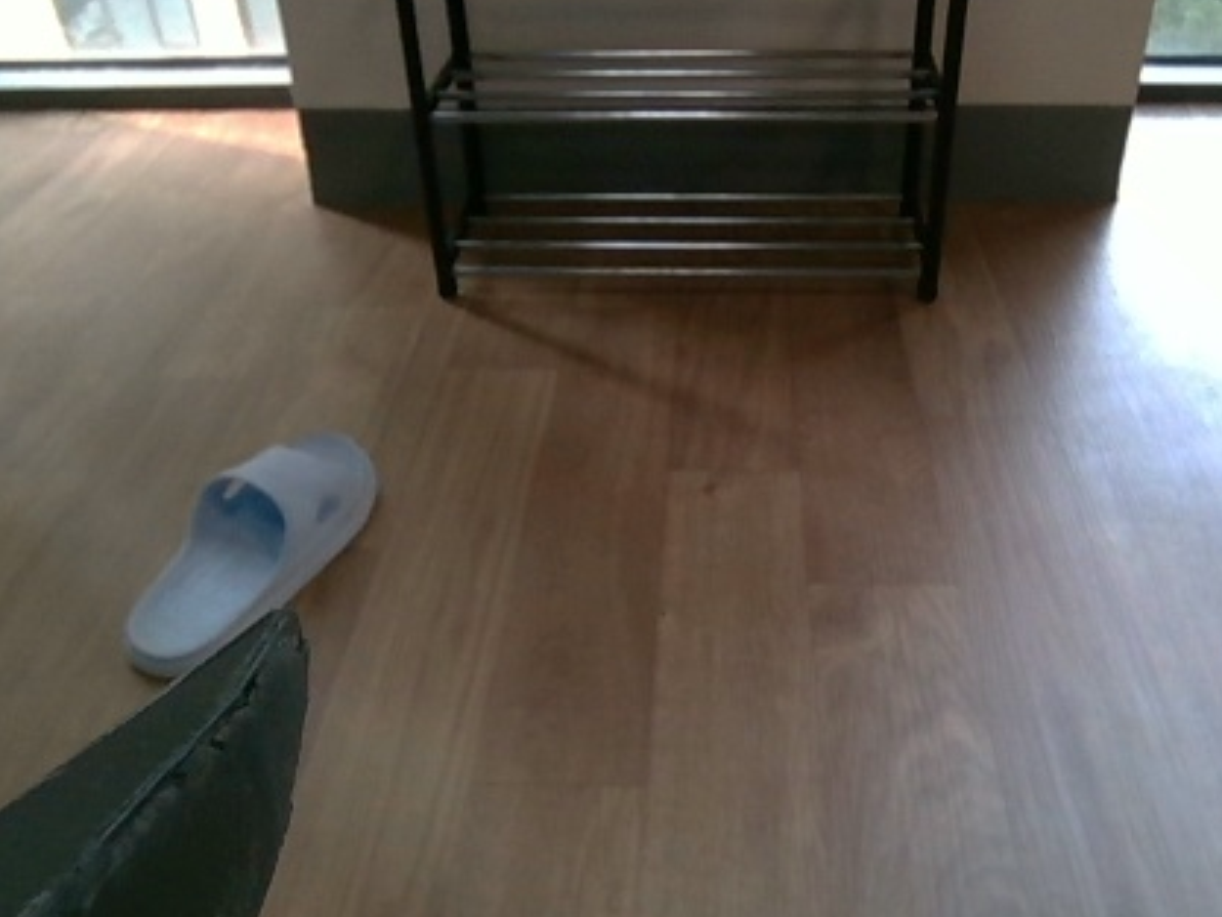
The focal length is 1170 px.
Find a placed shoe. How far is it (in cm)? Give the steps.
Pixel: (276, 517)
Edge pixels: (133, 659), (350, 441)
Apparent size = √((350 - 133)² + (659 - 441)²) = 308 px
True size ≈ 21.6 cm
Distance = focal length × true size / apparent size = 1170 × 21.6 / 308 = 82.1 cm
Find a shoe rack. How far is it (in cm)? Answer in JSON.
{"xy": [687, 232], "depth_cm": 131.1}
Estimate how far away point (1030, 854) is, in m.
0.652
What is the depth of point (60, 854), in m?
0.069
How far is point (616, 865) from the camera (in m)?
0.649
